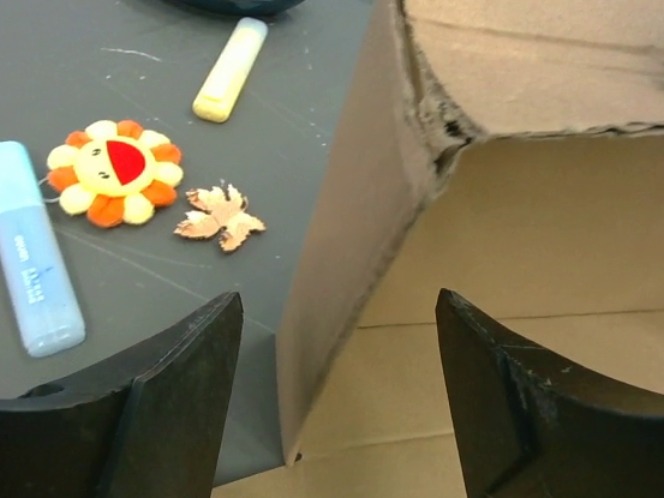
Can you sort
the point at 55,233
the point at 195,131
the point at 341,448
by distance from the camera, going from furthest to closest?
the point at 195,131, the point at 55,233, the point at 341,448

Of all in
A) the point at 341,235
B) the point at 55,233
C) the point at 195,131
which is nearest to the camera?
the point at 341,235

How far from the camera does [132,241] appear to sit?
244 mm

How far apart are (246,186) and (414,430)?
6.50 inches

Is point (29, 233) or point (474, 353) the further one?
point (29, 233)

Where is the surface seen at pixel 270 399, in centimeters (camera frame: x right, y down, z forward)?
(-2.8, 6.8, 21.4)

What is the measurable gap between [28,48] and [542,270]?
0.345 meters

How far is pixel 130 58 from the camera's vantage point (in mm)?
327

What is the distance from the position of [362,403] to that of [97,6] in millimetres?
347

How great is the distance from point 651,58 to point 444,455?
181 mm

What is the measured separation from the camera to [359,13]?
439mm

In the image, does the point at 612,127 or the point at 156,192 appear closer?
the point at 612,127

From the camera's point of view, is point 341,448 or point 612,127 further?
point 341,448

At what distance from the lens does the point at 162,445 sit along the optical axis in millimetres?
86

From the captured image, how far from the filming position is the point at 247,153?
300 mm

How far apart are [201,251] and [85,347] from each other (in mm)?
72

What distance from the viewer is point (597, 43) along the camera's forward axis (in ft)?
0.314

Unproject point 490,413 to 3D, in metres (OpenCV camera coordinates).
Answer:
(0.033, 0.034, 0.096)

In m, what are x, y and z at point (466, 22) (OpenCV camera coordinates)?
(0.026, -0.044, 0.089)

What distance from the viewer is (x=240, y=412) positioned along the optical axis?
0.208 metres

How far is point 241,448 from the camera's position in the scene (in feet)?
0.654

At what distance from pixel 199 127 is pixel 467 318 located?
241 mm

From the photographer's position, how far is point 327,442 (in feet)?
0.682
